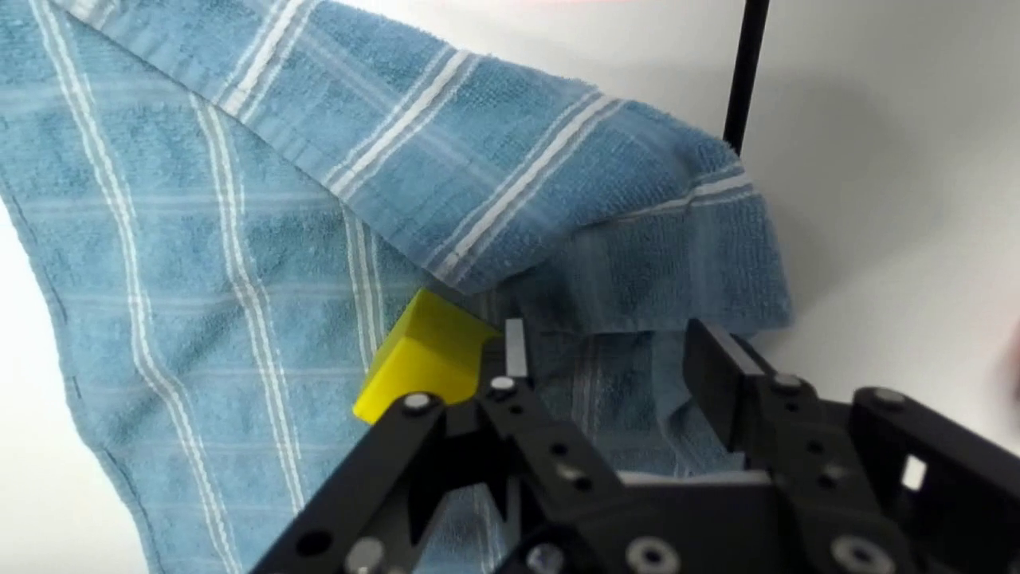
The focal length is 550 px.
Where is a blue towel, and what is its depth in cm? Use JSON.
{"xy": [277, 164], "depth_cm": 25.6}
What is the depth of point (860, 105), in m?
0.23
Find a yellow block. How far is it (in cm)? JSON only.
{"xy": [426, 361], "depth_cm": 22.7}
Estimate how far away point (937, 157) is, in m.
0.24
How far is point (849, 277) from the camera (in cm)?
26.2
